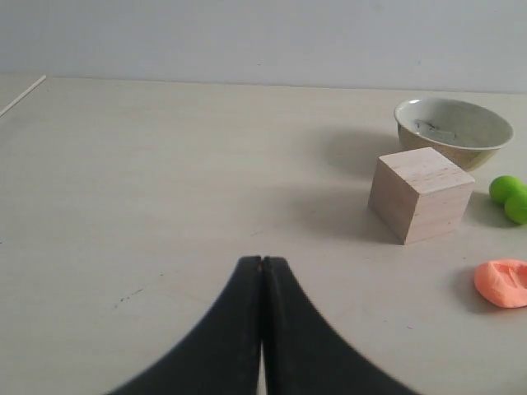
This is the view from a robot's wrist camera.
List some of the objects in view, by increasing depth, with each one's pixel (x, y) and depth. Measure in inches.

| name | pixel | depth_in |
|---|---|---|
| orange plastic toy | [503, 283] | 12.5 |
| wooden block | [421, 194] | 13.3 |
| green toy | [508, 191] | 16.1 |
| white bowl | [468, 134] | 19.9 |

